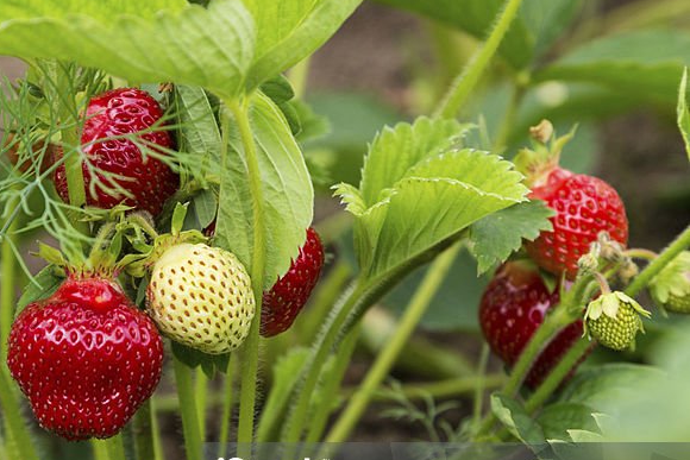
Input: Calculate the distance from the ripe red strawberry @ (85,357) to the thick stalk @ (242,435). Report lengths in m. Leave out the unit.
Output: 0.053
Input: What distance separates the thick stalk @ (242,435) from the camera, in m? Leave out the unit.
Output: 0.447
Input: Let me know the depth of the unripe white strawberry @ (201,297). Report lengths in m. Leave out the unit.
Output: 0.401
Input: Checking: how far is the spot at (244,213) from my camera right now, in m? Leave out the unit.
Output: 0.421
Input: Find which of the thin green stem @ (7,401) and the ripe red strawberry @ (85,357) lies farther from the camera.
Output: thin green stem
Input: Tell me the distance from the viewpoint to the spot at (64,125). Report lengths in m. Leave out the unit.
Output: 0.410
